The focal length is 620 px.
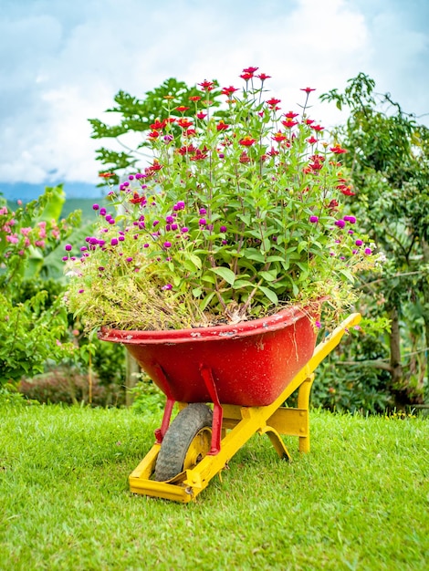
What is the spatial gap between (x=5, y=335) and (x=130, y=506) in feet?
7.89

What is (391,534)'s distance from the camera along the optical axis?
2.10m

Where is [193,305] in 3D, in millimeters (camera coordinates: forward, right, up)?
(2525, -83, -80)

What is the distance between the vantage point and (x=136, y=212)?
257 centimetres

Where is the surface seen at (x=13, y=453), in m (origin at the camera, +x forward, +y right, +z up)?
(2.97, -0.96, -0.80)

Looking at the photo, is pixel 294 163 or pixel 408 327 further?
pixel 408 327

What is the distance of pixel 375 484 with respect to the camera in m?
2.56

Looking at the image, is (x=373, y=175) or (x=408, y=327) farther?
(x=408, y=327)

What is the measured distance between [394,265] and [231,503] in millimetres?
3450

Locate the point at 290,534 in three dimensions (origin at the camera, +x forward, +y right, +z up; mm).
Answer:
(2109, 258, -842)

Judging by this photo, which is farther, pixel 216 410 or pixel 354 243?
pixel 354 243

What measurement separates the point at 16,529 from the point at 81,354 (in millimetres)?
2777

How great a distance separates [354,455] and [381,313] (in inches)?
104

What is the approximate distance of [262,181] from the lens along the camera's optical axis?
7.88 ft

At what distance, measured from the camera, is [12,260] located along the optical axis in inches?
207

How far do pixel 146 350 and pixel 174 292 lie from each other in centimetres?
30

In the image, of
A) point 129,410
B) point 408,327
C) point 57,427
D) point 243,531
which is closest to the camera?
point 243,531

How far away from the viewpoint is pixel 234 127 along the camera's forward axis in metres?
2.64

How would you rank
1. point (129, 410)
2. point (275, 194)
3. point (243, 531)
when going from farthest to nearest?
1. point (129, 410)
2. point (275, 194)
3. point (243, 531)

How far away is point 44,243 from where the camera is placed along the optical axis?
5.52m

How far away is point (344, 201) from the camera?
486 centimetres

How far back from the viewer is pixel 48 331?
458 cm

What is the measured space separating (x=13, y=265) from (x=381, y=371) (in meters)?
3.42
